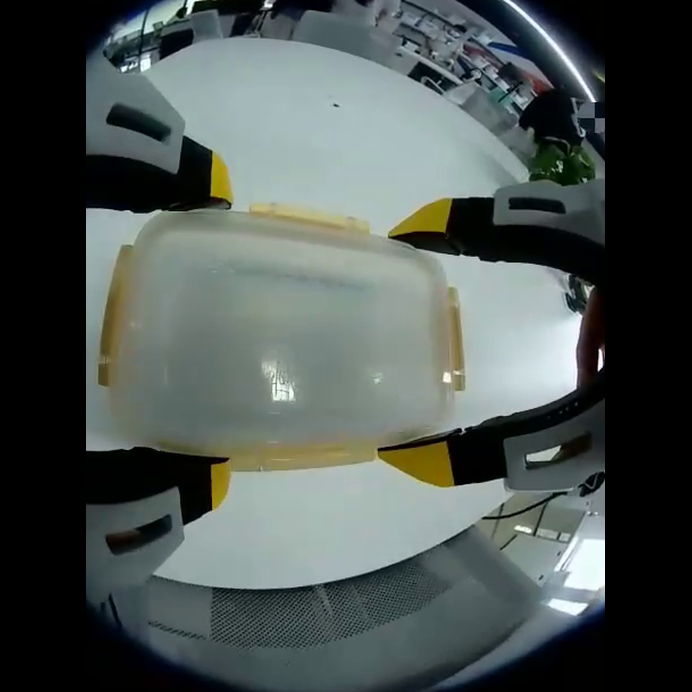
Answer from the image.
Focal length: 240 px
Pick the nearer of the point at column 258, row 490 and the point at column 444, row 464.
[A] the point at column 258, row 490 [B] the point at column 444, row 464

B

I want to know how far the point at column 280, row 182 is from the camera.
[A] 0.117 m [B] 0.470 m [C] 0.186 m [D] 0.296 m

C

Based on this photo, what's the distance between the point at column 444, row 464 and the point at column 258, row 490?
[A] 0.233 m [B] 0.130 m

B

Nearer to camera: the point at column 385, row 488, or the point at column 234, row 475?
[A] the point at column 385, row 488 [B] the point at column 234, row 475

B

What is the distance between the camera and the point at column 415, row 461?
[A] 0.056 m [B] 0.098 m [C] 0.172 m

B

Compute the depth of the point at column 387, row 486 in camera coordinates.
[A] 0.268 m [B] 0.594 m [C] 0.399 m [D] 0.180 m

D

